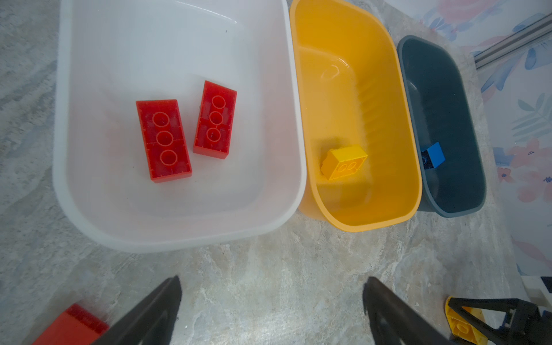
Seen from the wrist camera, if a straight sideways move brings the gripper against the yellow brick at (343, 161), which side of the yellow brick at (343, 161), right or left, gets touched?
Left.
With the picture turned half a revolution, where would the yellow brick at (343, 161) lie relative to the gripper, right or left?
Left.
